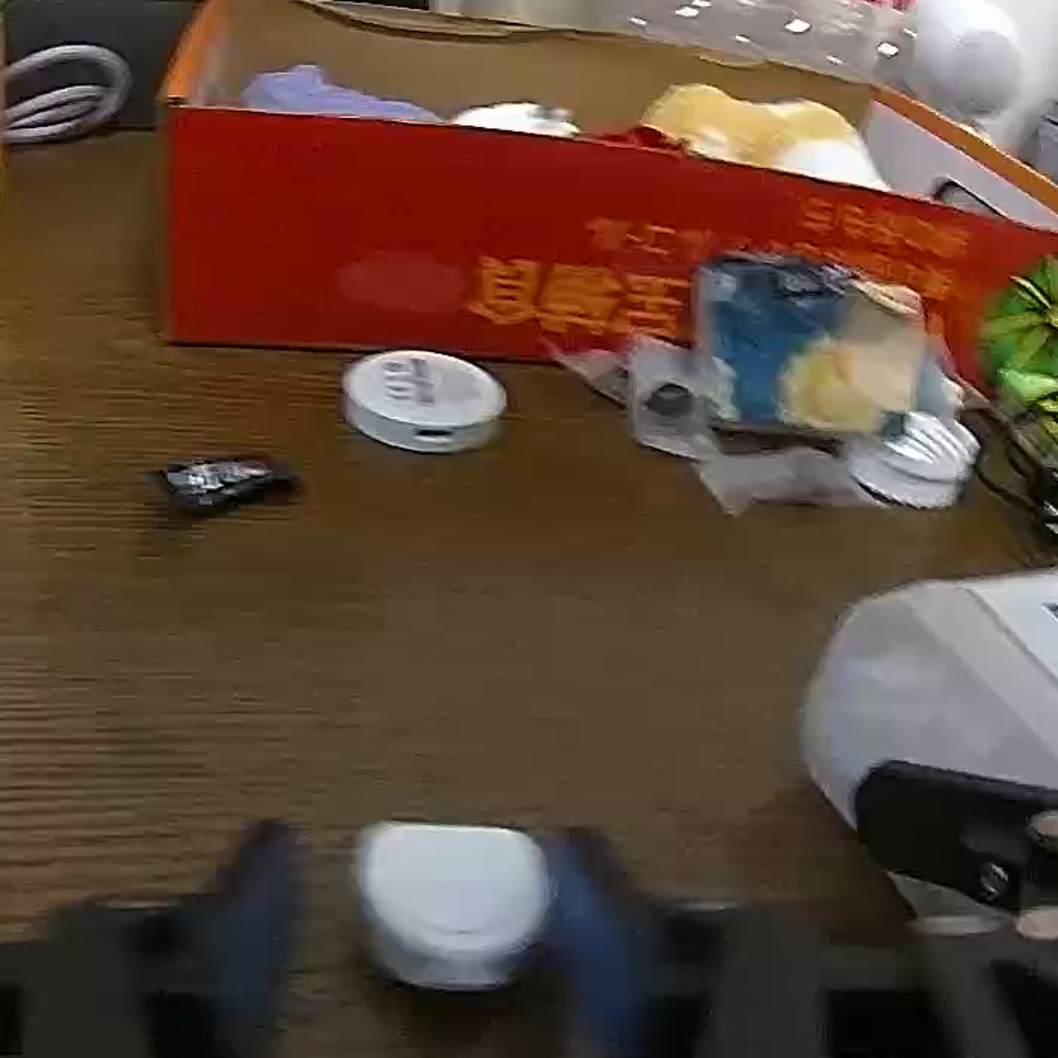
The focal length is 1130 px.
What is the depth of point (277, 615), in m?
0.221
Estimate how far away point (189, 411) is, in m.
0.278
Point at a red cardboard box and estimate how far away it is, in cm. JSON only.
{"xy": [434, 244], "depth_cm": 29.0}
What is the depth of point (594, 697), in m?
0.213
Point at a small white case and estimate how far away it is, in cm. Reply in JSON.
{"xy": [454, 900], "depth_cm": 14.8}
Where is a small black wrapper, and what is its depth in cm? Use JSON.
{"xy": [221, 478], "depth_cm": 24.5}
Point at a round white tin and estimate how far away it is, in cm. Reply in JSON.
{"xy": [425, 396], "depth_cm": 28.1}
